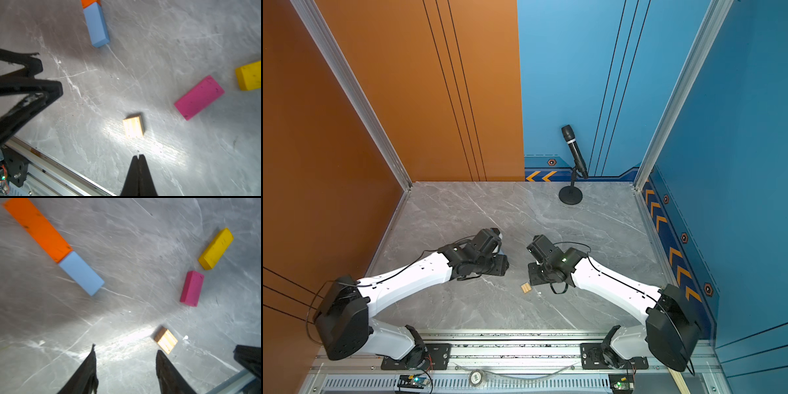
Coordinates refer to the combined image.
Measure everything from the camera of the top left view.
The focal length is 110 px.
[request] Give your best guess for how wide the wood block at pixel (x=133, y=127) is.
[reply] Somewhere near 0.031 meters.
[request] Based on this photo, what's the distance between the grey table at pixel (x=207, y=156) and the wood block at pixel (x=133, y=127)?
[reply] My estimate is 0.119 meters.
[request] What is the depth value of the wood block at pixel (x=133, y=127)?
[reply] About 0.183 meters from the camera.
